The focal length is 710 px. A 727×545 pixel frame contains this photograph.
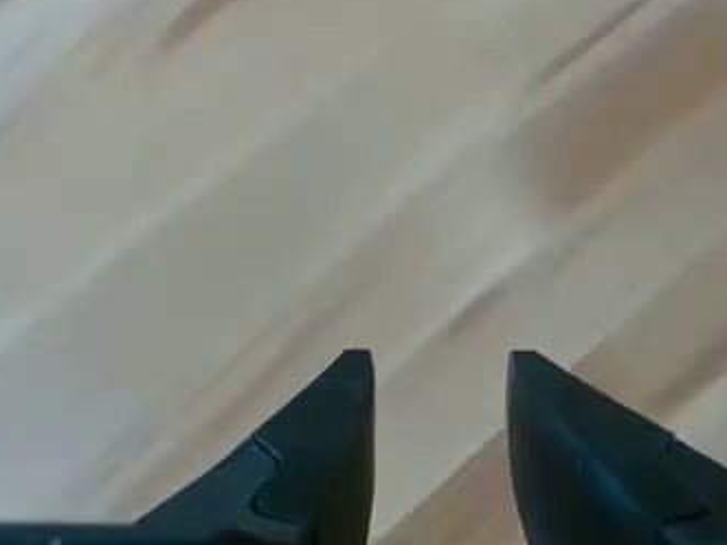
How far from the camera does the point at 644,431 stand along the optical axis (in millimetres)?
77

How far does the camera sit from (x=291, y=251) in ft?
0.814

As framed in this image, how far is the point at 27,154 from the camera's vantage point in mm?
235

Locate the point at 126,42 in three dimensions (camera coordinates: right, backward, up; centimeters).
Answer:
(-8.0, -24.0, 7.7)

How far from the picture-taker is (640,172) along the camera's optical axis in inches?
10.51

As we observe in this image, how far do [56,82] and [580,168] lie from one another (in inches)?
7.35

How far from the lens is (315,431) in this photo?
0.076 metres

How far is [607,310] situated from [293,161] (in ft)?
0.423

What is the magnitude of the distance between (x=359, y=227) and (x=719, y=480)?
192mm

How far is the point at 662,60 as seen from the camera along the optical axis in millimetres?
268

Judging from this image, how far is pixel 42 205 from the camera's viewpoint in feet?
0.775

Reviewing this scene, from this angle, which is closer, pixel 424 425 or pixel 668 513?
pixel 668 513

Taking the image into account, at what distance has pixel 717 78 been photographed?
0.271 meters

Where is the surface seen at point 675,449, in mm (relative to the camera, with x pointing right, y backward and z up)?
(32, -72, -18)

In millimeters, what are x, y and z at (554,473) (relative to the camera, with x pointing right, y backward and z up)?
(22, -82, -23)

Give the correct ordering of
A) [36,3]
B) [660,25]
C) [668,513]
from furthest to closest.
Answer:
[660,25] > [36,3] > [668,513]

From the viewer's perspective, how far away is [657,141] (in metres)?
0.268

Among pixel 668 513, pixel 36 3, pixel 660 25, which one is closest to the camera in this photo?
pixel 668 513

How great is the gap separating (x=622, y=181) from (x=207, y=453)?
0.592 feet

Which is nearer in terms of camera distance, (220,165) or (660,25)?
(220,165)

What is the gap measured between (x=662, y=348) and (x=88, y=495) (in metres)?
0.212

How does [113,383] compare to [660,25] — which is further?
[660,25]

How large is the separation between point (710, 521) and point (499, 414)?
0.673ft
